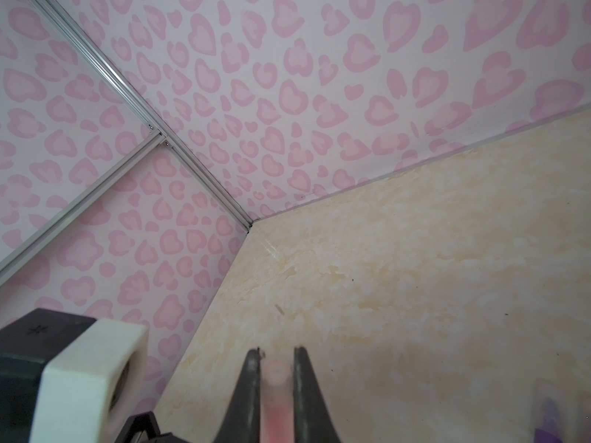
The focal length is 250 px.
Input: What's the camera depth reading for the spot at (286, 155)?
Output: 0.676 metres.
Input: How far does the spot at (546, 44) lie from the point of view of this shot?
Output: 0.398 metres.
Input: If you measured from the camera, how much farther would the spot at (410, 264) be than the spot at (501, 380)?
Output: 0.141 metres.
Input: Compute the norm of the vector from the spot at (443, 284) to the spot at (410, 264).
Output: 0.057 metres.
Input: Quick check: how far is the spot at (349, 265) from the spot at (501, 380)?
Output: 0.243 metres.
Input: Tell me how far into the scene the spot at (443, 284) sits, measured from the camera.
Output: 0.349 metres.
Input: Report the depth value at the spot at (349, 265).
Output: 0.470 metres.
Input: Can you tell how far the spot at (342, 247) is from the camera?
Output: 0.514 metres.
